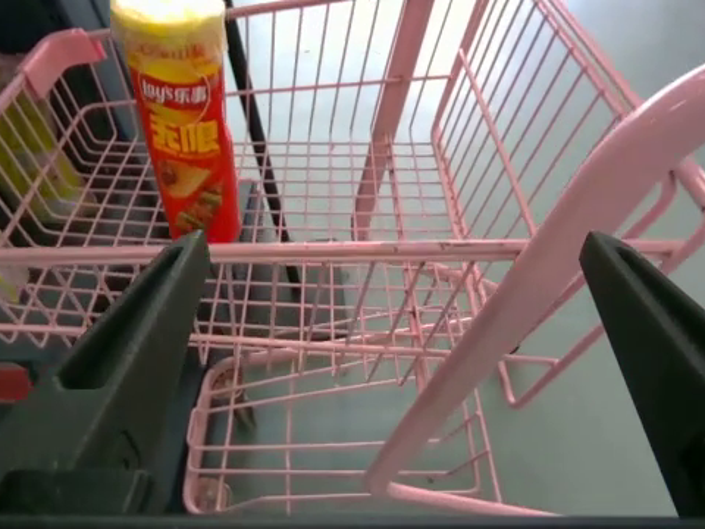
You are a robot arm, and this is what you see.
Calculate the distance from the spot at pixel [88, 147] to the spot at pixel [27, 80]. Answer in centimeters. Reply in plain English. The segment joining the spot at pixel [88, 147] and the spot at pixel [27, 80] has a length of 11.6 centimeters.
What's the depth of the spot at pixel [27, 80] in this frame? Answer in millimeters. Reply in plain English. The spot at pixel [27, 80] is at a depth of 377 millimeters.
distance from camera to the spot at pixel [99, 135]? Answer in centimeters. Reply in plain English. The estimated depth of the spot at pixel [99, 135] from the camera is 49.0 centimeters.
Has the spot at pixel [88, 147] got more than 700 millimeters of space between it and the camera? Nope
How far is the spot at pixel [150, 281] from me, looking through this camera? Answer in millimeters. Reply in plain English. Relative to the camera, the spot at pixel [150, 281] sits at a depth of 100 millimeters.
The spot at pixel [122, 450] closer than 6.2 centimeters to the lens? Nope
